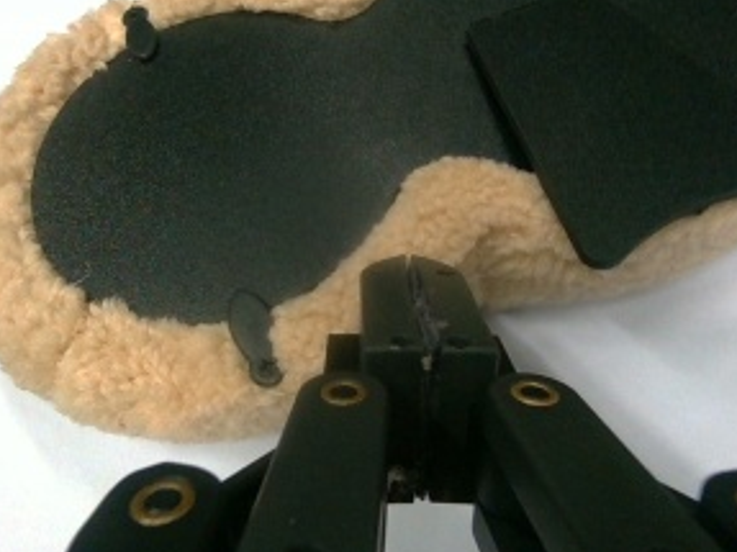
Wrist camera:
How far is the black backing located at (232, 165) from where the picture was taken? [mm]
155 mm
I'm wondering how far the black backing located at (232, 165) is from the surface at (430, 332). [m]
0.095 m
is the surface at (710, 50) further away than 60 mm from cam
yes
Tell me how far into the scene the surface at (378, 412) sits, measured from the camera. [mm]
69 mm
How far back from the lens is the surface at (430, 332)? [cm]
8.2 cm
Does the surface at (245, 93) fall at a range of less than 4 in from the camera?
no
